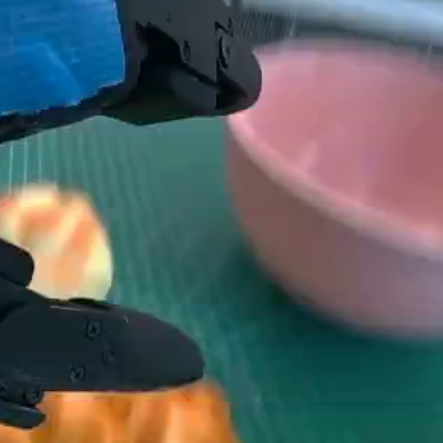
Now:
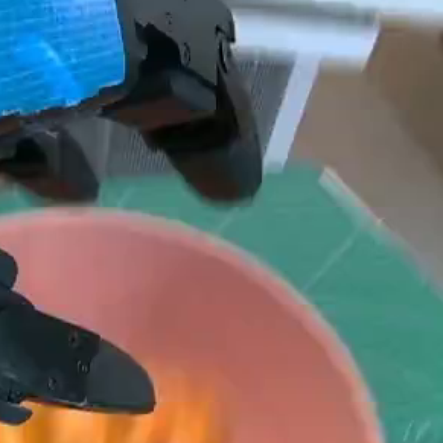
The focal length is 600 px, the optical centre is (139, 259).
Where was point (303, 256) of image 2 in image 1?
out of view
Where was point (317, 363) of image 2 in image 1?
out of view
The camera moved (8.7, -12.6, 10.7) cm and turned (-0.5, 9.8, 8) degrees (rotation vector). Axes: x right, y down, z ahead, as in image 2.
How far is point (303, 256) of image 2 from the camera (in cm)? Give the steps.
Same point in image 1: out of view, so can't triangulate
Depth by eye ≈ 43.3 cm
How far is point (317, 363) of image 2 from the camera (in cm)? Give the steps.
Same point in image 1: out of view, so can't triangulate
Depth by eye ≈ 24.8 cm
